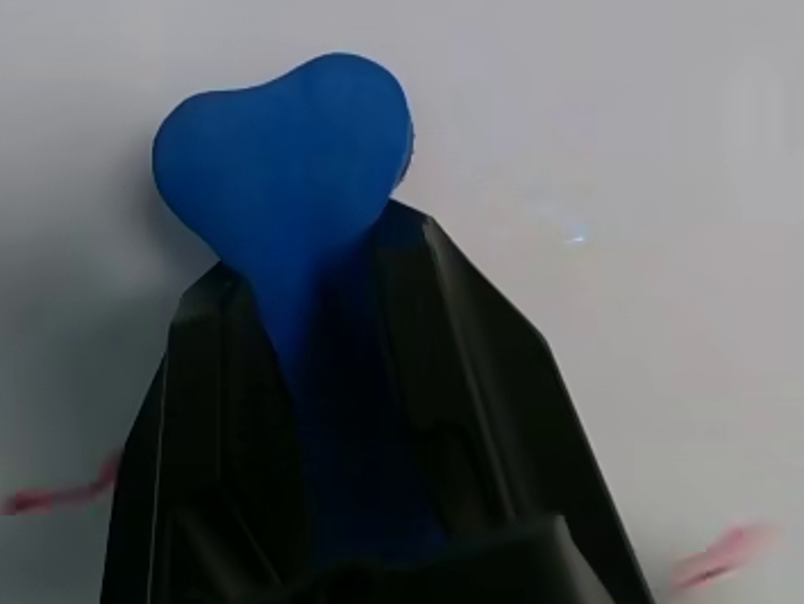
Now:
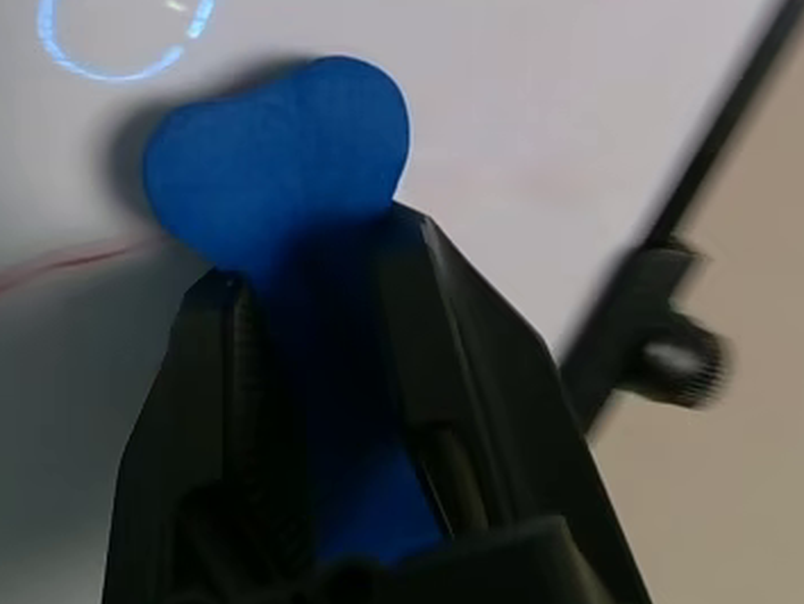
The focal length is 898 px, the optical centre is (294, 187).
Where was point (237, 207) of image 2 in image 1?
moved
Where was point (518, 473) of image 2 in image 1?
on the gripper
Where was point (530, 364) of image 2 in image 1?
on the gripper
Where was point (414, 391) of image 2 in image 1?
on the gripper
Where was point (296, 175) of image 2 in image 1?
moved
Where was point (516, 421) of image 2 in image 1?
on the gripper
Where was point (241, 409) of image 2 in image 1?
on the gripper
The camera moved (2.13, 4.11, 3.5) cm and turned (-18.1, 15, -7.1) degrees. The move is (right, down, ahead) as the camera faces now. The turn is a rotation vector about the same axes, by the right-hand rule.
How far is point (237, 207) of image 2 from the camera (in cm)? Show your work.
In image 1: it moved, so can't triangulate
Estimated depth ≈ 12.5 cm
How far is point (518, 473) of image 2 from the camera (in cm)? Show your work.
In image 1: it moves with the camera, so can't triangulate
Estimated depth ≈ 8.3 cm
